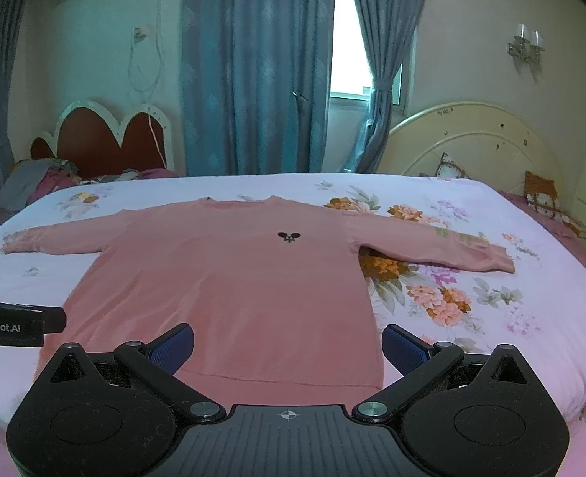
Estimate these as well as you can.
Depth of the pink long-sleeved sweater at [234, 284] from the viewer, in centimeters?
Estimated at 42.4 cm.
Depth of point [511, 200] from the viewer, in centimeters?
Estimated at 159.0 cm.
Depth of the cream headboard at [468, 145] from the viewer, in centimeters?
Estimated at 152.1 cm.
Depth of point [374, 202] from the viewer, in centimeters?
Estimated at 72.0 cm.
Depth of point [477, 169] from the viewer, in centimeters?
Estimated at 158.7 cm.
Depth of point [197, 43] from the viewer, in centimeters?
Estimated at 125.1 cm.
